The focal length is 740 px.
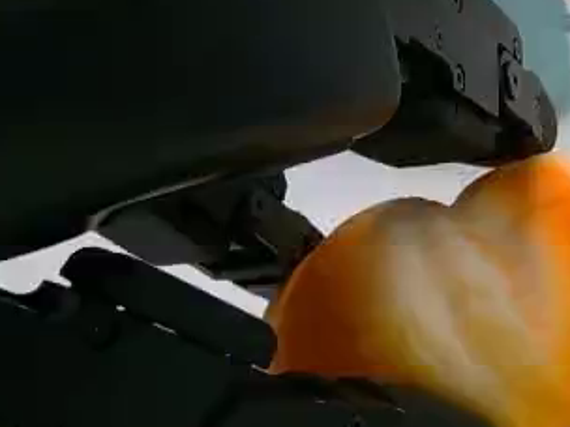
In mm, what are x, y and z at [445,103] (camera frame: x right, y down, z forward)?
(26, -18, 121)

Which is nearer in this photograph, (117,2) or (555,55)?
(117,2)

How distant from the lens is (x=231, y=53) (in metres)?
0.070

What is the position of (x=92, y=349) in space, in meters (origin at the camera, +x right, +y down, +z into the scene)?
(-0.021, 0.016, 0.086)

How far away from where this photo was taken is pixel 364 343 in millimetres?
126

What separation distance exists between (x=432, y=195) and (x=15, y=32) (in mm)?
212

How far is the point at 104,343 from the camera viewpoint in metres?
0.087

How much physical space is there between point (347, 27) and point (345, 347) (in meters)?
0.065

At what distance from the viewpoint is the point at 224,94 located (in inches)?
2.72

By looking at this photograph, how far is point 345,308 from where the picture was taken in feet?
0.426

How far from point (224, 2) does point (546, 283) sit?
81 millimetres

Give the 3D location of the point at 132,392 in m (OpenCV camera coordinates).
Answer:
(-0.017, 0.021, 0.087)

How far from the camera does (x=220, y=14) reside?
70 millimetres

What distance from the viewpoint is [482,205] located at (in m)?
0.135

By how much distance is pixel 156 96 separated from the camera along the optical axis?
2.59 inches

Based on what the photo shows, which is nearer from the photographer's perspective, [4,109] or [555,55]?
[4,109]

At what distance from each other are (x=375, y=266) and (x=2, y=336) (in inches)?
2.61

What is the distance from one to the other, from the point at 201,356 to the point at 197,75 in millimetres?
39

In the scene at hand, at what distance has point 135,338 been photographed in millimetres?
89
